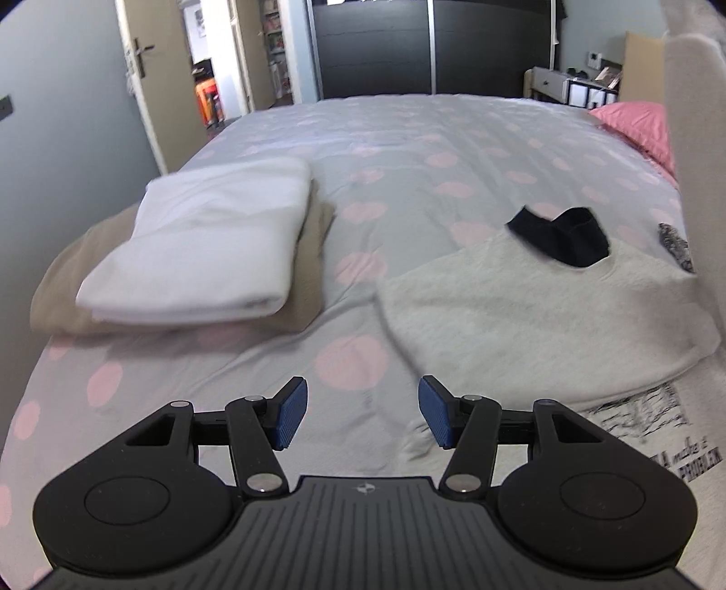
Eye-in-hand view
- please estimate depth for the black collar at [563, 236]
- ~15.4 inches
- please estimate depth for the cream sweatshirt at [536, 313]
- ~13.3 inches
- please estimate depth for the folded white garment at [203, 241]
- ~13.6 inches
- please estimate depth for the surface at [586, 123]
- ~40.3 inches
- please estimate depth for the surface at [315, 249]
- ~15.4 inches
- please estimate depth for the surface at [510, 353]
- ~11.6 inches
